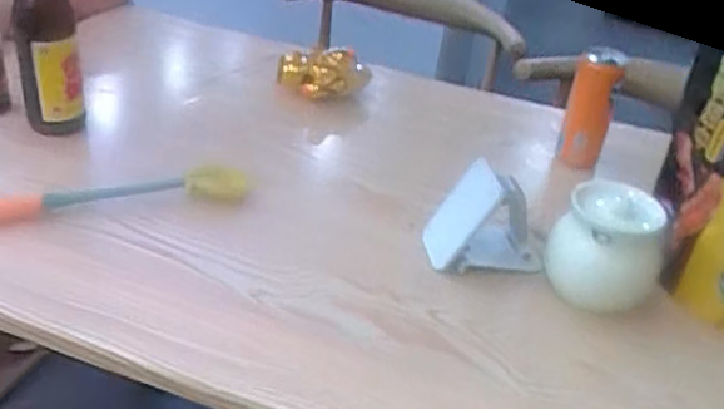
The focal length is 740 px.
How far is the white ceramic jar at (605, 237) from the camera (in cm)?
72.5
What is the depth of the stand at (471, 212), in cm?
75.4
